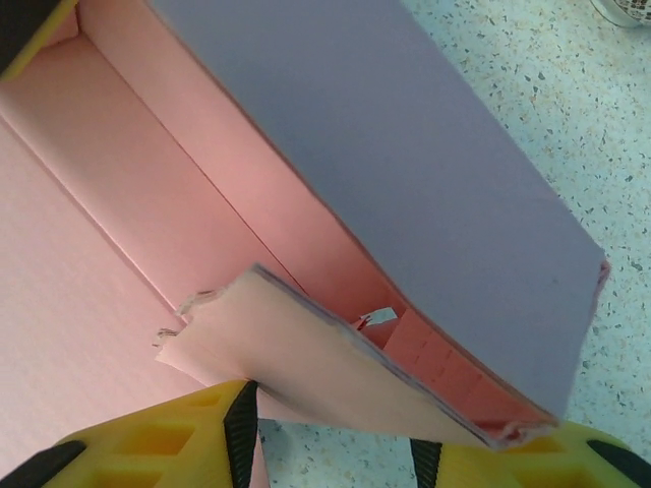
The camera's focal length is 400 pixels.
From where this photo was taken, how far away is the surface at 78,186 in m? 0.14
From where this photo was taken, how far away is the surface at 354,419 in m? 0.08
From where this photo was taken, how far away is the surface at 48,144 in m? 0.13
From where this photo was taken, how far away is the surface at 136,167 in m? 0.14
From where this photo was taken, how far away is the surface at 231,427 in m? 0.07
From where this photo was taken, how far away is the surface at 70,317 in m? 0.13
